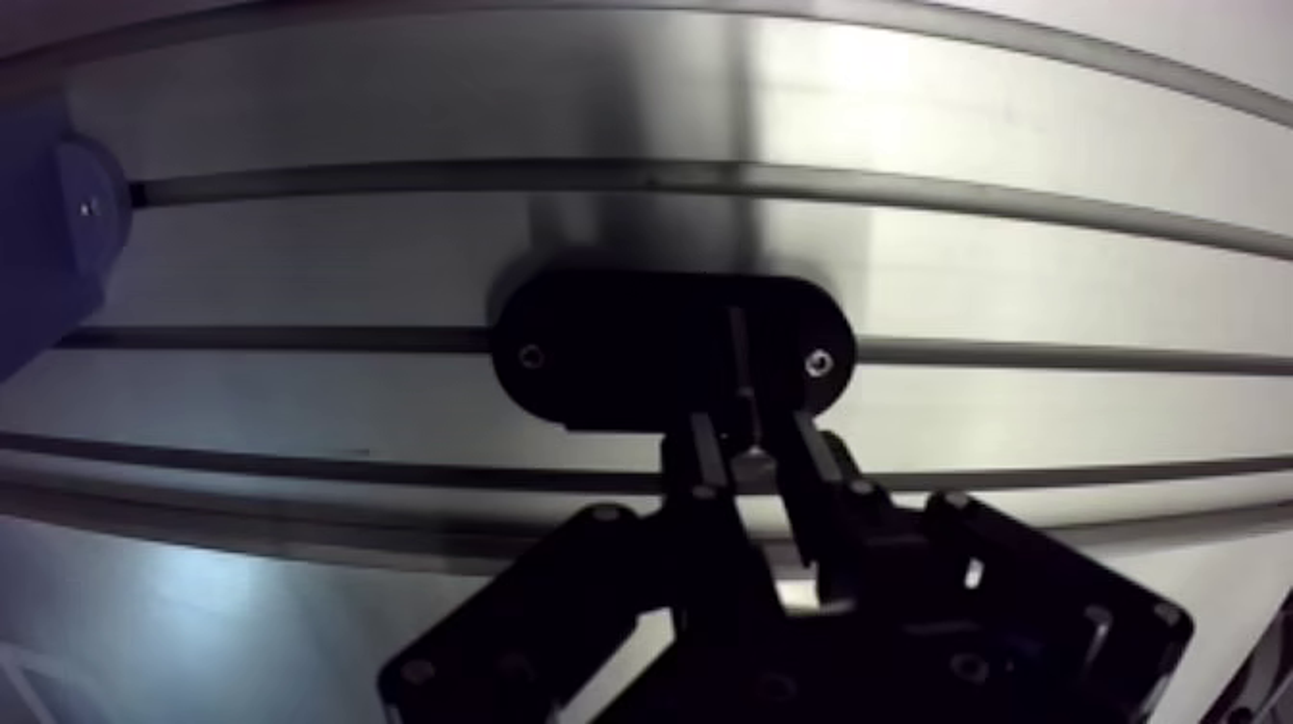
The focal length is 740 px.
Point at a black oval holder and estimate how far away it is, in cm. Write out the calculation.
Position in the image: (595, 357)
Endpoints: (491, 348), (854, 357)
Size in the image = √((854 − 491)² + (357 − 348)²) = 363 px
Real size ≈ 10.4 cm
Depth = focal length × real size ÷ size in the image = 740 × 10.4 ÷ 363 = 21.2 cm
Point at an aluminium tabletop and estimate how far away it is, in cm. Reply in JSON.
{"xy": [999, 232], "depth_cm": 19.7}
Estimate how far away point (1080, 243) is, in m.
0.197
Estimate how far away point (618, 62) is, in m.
0.178
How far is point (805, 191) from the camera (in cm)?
19.9
